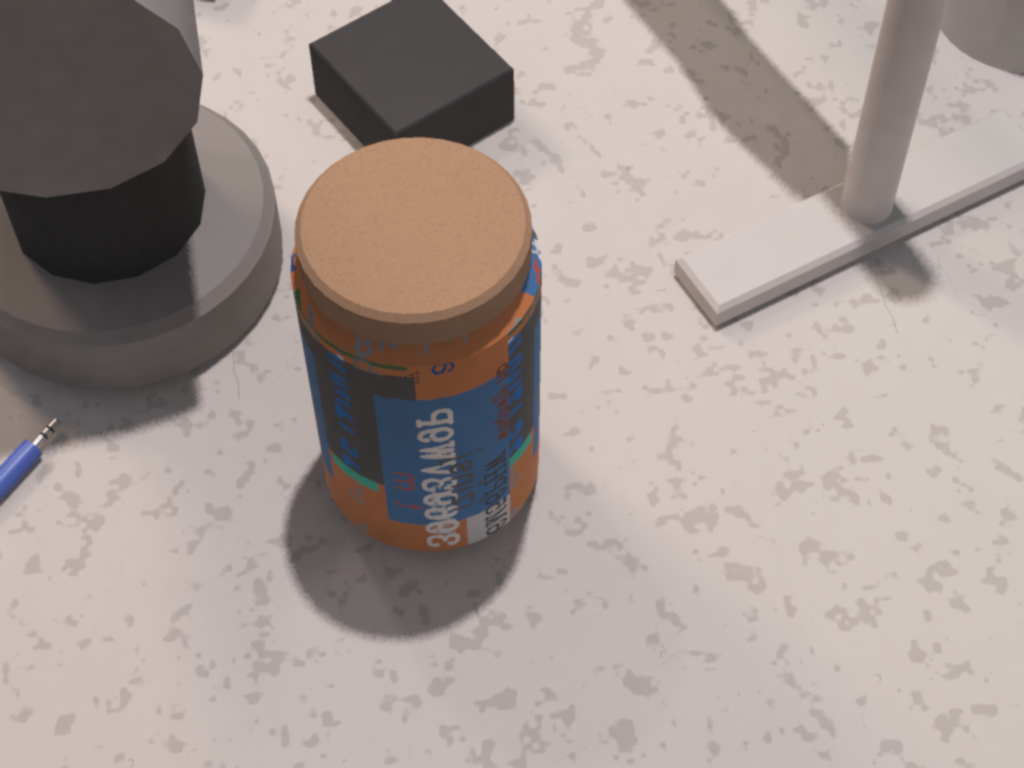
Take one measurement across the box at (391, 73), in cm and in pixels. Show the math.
Real size: about 8.4 cm
Opposite edges: (313, 74), (513, 72)
Size in pixels = sqrt((513 - 313)^2 + (74 - 72)^2) = 200 px
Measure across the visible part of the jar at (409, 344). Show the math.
Real size: about 7.5 cm
Opposite edges: (302, 344), (540, 344)
Size in pixels = 540 - 302 = 238 px
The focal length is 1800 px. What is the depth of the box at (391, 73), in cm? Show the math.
Depth = focal length * real size / size in pixels = 1800 * 8.4 / 200 = 75.6 cm
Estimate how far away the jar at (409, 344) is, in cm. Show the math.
Depth = focal length * real size / size in pixels = 1800 * 7.5 / 238 = 56.7 cm
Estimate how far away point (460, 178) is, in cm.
55.3
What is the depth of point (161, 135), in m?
0.58
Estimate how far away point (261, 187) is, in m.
0.69
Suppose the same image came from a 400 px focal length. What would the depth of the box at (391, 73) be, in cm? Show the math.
Depth = focal length * real size / size in pixels = 400 * 8.4 / 200 = 16.8 cm
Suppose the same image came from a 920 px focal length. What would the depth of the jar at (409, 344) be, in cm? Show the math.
Depth = focal length * real size / size in pixels = 920 * 7.5 / 238 = 29.0 cm
